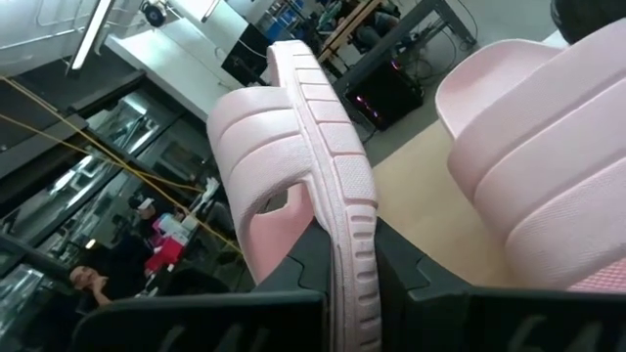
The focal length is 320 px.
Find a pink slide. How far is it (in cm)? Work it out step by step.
Location: (286, 143)
Edge pixels: (235, 222), (372, 183)
Size in pixels = sqrt((372 - 235)**2 + (222 - 183)**2) = 142 px
True size ~ 4.8 cm
Depth = focal length * true size / size in pixels = 320 * 4.8 / 142 = 10.8 cm
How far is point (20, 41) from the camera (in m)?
3.15
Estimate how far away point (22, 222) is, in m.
3.05
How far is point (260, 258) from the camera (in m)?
0.13
